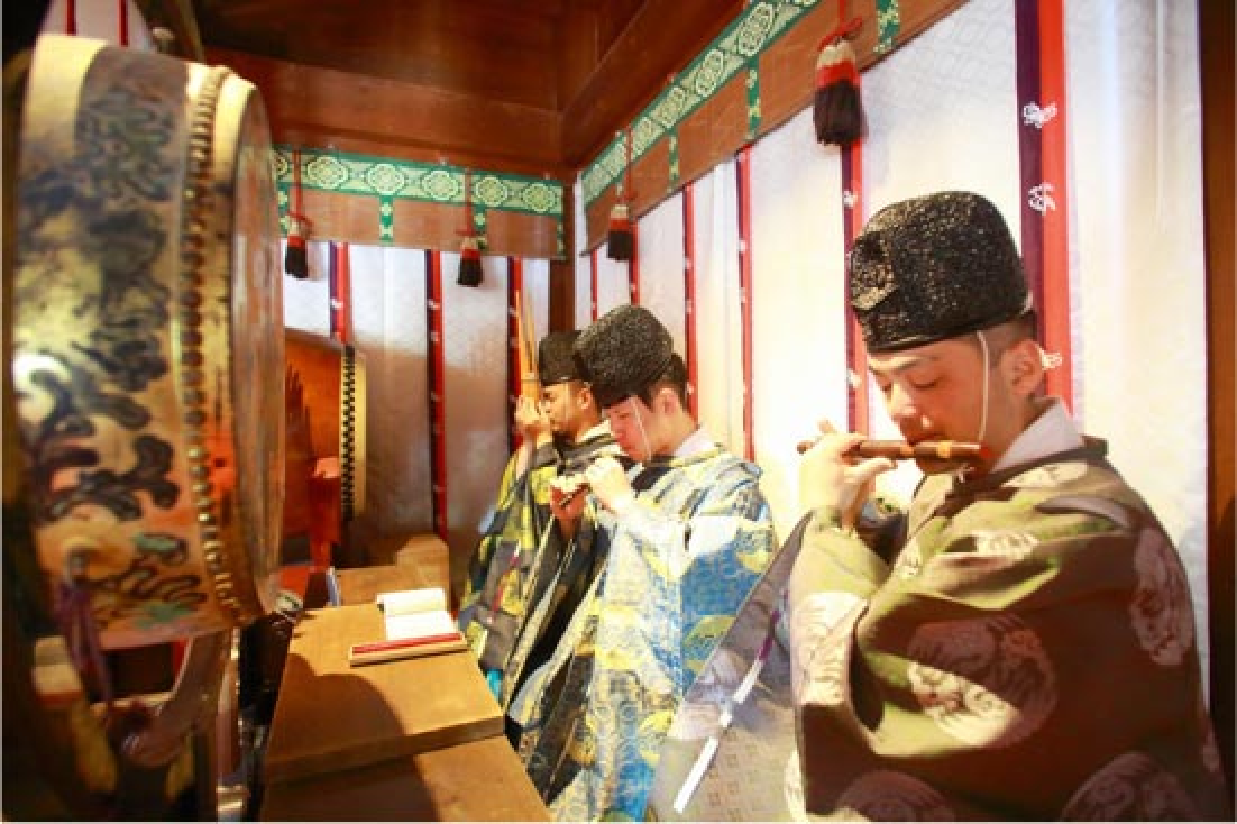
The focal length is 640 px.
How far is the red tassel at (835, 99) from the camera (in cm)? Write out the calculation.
Opposite edges: (835, 37), (839, 147)
Real size ~ 28.2 cm
Apparent size = sqrt((839 - 835)**2 + (147 - 37)**2) = 110 px
Distance = focal length * real size / apparent size = 640 * 28.2 / 110 = 164.1 cm
